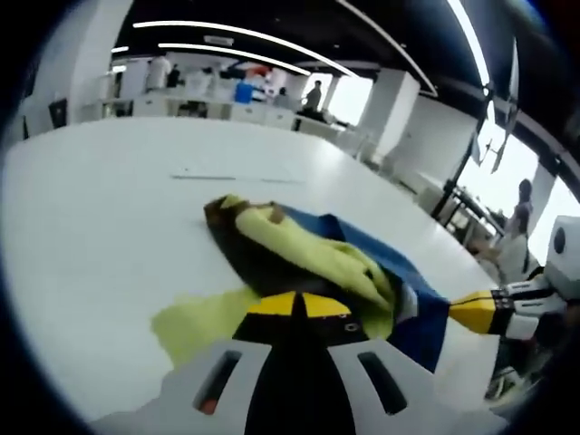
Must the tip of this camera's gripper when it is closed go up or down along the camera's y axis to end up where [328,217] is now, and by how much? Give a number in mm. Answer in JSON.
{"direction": "up", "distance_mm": 46}

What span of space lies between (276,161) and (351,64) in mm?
5768

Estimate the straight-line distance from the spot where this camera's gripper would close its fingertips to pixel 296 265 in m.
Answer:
0.05

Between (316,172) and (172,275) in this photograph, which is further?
(316,172)

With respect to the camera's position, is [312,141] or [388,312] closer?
[388,312]

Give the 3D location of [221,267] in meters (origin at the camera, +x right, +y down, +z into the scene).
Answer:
(-0.080, 0.057, 0.188)

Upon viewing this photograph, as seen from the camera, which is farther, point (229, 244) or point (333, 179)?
point (333, 179)

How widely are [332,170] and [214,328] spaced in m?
0.55

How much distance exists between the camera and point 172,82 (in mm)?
3589

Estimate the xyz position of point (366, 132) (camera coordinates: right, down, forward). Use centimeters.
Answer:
(93.1, -109.7, 232.9)

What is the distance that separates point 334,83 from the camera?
5082mm

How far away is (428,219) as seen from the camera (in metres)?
0.55

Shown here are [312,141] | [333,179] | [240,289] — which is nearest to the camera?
[240,289]

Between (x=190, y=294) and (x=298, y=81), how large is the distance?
731.5cm

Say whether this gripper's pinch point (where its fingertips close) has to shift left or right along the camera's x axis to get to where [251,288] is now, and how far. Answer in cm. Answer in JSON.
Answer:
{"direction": "left", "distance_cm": 4.2}

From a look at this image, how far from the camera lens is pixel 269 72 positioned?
16.778 ft

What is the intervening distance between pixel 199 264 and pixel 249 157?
13.69 inches

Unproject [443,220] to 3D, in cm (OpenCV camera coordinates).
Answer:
(146.2, 6.6, 153.1)

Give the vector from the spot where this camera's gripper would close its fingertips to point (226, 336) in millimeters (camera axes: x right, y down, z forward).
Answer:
(-56, 49, 2)

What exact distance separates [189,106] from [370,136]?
397.0 cm

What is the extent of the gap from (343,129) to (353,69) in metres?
3.56

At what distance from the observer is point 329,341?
0.07m

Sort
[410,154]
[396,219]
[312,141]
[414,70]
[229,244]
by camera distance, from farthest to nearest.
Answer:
1. [410,154]
2. [414,70]
3. [312,141]
4. [396,219]
5. [229,244]

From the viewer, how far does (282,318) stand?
0.09 m

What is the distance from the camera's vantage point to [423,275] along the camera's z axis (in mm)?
283

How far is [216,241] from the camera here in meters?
0.21

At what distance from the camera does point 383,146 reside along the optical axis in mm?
3926
